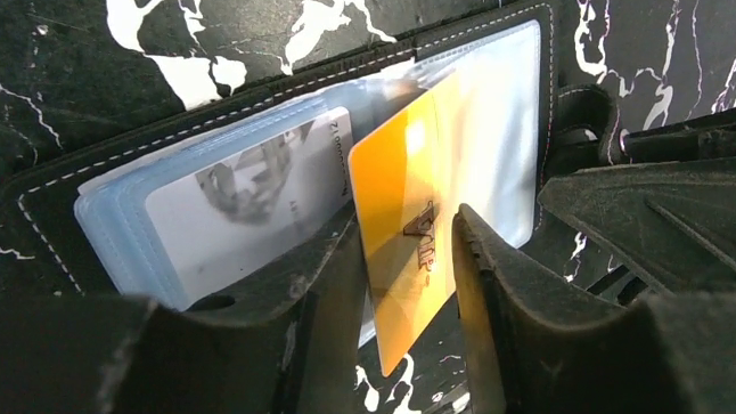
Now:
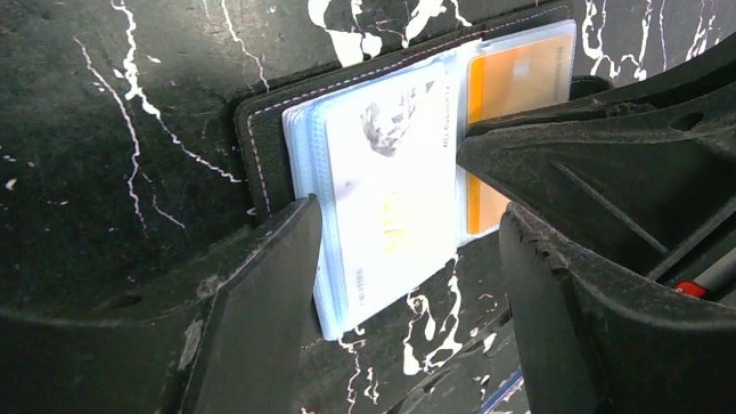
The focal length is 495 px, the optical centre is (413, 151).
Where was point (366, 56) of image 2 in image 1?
[222, 88]
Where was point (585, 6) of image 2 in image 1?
[577, 9]
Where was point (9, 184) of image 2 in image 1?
out of view
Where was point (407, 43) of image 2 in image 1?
[290, 69]
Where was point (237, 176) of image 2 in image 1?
[26, 252]
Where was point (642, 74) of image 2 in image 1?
[667, 92]
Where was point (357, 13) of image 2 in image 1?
[196, 30]
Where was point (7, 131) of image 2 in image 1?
out of view
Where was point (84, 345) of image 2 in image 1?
on the gripper
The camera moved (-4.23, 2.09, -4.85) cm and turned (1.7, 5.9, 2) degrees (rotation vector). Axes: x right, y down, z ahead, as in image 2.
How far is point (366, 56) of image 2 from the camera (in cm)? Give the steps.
In image 1: (222, 88)
Lens distortion: small
With the camera's turn undone = (222, 88) rotated by (-1.7, -5.9, -2) degrees = (160, 108)
Disparity in x = 160 - 366 = -206 px
Pixels from centre = 160 - 413 = -253 px
Depth = (focal length · move right - pixels from centre · move ahead) / disparity = (495 · (-4.23) - (-253) · (-4.85)) / (-206) = (-2093.85 - 1227.05) / (-206) = -3320.9 / (-206) = 16.1 cm
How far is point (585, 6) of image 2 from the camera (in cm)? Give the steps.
In image 1: (577, 9)
Lens distortion: small
With the camera's turn undone = (577, 9) rotated by (-1.7, -5.9, -2) degrees = (516, 24)
Disparity in x = 516 - 585 = -69 px
Pixels from centre = 516 - 413 = 103 px
Depth = (focal length · move right - pixels from centre · move ahead) / disparity = (495 · (-4.23) - 103 · (-4.85)) / (-69) = (-2093.85 - (-499.55)) / (-69) = -1594.3 / (-69) = 23.1 cm
